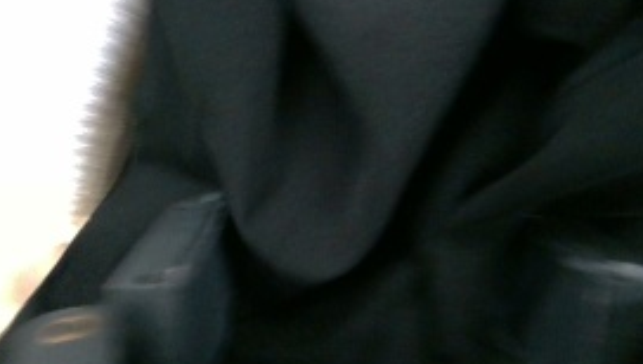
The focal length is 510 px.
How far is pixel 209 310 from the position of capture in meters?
0.084

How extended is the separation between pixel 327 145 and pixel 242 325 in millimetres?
40

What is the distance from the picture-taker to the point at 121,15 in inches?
6.50

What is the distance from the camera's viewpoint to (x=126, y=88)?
0.161m

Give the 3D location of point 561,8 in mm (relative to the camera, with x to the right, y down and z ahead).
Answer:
(36, -26, 77)

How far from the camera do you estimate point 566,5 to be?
77 mm

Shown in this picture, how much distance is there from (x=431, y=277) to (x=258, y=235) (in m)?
0.032

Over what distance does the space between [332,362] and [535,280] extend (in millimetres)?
40

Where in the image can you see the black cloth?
(355, 121)

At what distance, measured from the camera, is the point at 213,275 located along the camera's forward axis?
85 mm

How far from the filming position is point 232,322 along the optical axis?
99 millimetres

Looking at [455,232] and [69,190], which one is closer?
[455,232]

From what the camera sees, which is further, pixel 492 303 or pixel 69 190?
pixel 69 190

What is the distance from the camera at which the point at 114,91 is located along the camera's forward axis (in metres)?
0.161

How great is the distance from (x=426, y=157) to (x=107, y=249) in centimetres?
7.0

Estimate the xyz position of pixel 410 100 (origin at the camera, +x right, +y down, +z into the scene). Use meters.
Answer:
(0.014, -0.013, 0.080)

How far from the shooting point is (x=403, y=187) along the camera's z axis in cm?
8.7
